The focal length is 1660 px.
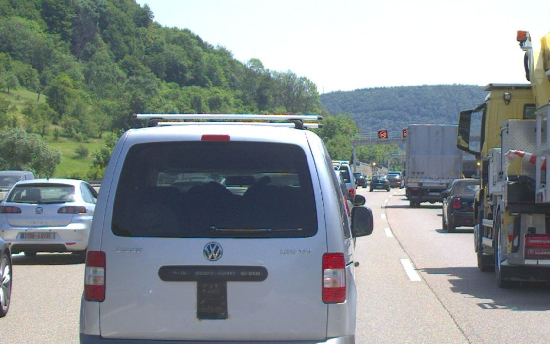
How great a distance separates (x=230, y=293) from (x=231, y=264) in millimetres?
194

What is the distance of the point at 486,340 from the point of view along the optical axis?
15104mm

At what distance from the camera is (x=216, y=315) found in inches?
380

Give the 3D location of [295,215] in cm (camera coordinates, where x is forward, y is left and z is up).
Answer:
(1013, -12, -27)

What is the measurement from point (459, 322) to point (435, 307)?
1718 mm

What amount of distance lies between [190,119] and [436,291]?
11240 mm

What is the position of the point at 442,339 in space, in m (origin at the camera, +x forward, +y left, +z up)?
(15.11, -1.52, -1.52)

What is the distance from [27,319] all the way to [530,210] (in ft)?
22.0

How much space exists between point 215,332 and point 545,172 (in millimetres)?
12470

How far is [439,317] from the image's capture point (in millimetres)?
17500

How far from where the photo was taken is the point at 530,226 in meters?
20.8

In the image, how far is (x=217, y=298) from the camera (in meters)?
9.63

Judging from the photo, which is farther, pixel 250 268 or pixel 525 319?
pixel 525 319

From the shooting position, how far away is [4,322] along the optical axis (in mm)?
16884

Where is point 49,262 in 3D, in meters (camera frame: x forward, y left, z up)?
(27.54, 3.72, -1.48)

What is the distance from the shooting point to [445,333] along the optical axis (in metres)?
15.7

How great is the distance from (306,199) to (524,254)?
10957mm

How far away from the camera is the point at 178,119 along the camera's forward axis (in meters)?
10.7

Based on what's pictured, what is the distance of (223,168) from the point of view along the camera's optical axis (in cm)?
1180
